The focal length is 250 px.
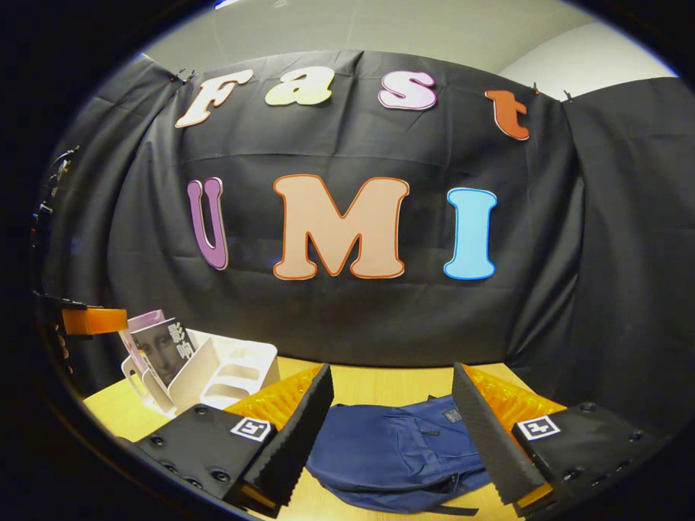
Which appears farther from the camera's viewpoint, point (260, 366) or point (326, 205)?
point (326, 205)

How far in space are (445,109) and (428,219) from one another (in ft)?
1.362

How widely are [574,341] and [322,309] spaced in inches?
37.20

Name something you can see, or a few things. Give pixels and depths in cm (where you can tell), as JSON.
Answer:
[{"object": "blue schoolbag", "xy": [396, 455]}, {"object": "black cloth wall", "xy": [365, 310], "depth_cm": 67.8}, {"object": "bookshelf", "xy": [213, 371]}]

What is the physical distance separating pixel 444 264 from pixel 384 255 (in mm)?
175

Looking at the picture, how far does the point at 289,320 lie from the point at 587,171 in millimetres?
1206

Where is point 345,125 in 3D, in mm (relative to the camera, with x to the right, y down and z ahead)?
(-27, -437, 606)

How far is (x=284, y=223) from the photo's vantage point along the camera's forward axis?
656 millimetres

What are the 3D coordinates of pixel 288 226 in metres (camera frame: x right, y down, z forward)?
(-0.164, -0.103, 0.656)

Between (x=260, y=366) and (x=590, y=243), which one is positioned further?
(x=590, y=243)

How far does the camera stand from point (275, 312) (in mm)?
701

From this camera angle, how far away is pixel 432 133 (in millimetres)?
587

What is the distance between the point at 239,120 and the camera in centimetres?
61.0

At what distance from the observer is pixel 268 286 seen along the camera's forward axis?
0.689m

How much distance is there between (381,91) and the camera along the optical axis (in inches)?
22.83

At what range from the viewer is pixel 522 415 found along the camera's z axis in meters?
0.060

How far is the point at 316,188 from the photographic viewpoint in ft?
2.066
